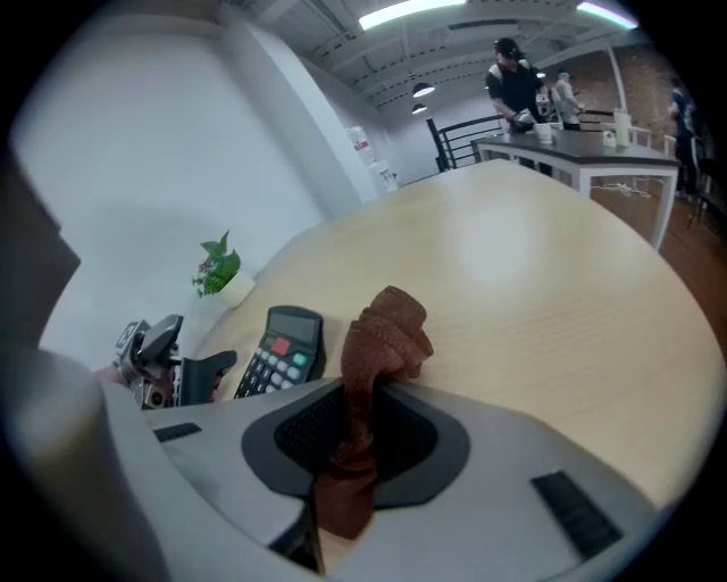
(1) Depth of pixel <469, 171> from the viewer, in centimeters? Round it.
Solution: Approx. 41 centimeters
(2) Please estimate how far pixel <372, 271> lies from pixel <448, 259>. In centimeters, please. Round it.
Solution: Approx. 11 centimeters
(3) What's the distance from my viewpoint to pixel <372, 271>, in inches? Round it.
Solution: Approx. 10 inches
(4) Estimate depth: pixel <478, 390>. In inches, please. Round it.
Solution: Approx. 4 inches
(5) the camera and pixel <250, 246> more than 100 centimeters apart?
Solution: No
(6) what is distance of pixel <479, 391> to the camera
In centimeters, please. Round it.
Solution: Approx. 9 centimeters
